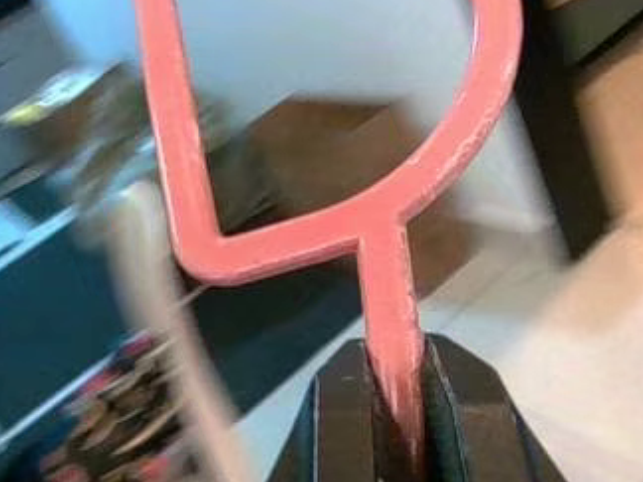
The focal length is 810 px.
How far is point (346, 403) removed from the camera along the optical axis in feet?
0.281

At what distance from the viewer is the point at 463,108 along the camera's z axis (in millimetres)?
112

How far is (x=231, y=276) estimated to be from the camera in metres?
0.113

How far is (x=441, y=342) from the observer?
0.097 metres

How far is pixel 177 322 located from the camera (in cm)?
64.3

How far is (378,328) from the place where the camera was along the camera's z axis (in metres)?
0.098

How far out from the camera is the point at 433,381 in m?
0.090

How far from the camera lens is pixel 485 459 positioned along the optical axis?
7.7 cm
